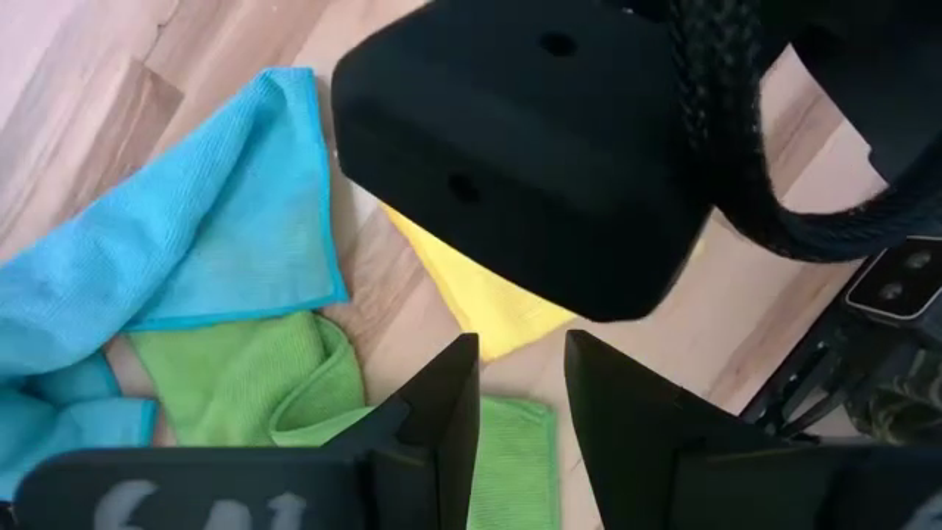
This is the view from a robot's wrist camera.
For the green towel seen at (256,380) to line up with the gripper, a person would need to move it in this view to the right.
From the camera's view, relative to the yellow fabric seen at (498,311), the green towel seen at (256,380) is on the left.
